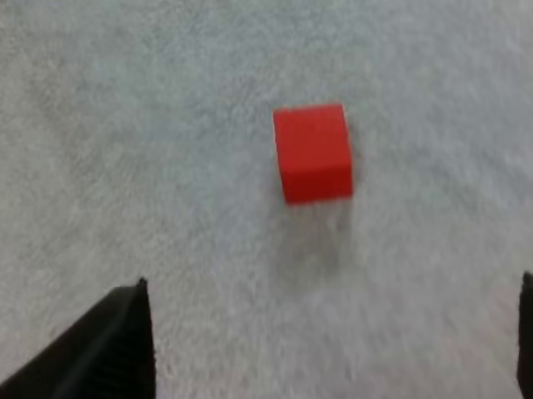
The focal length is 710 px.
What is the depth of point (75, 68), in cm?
47.2
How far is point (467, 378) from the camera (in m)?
0.348
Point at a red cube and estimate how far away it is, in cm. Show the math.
Location: (313, 144)
Edges: (309, 106), (318, 199)
Size in the image = √((318 − 309)² + (199 − 106)²) = 93 px
True size ≈ 5.3 cm
Depth = focal length × true size / size in the image = 710 × 5.3 / 93 = 40.5 cm
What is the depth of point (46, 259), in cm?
39.9
